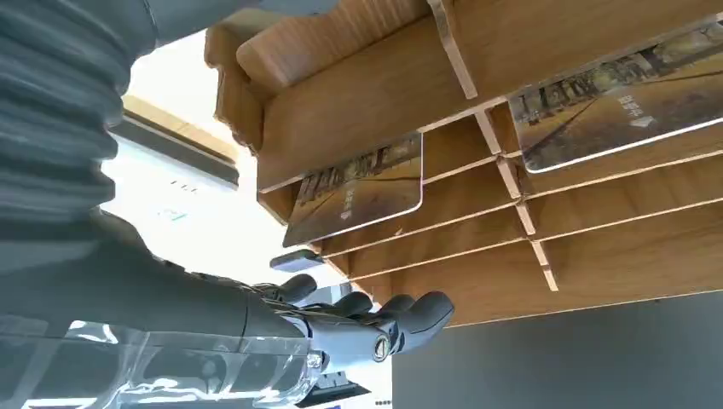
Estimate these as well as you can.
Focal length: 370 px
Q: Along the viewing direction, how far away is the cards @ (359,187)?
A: Approximately 0.133 meters.
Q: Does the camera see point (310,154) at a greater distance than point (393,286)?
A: No.
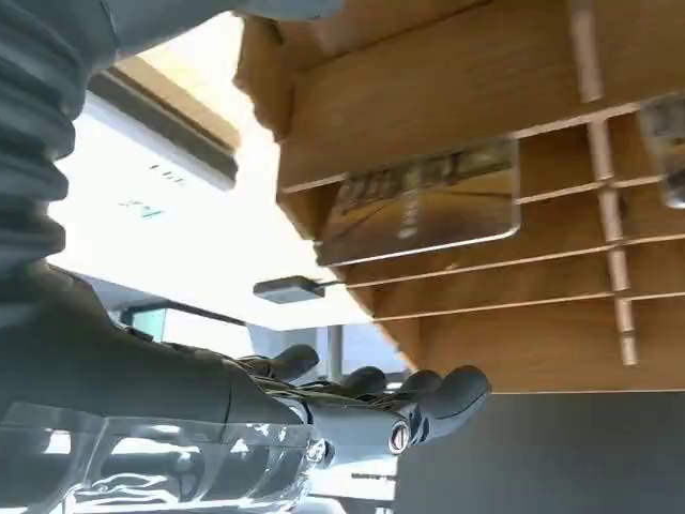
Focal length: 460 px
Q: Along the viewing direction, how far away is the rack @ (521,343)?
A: Approximately 0.222 meters.
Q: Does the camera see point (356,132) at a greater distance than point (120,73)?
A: No.
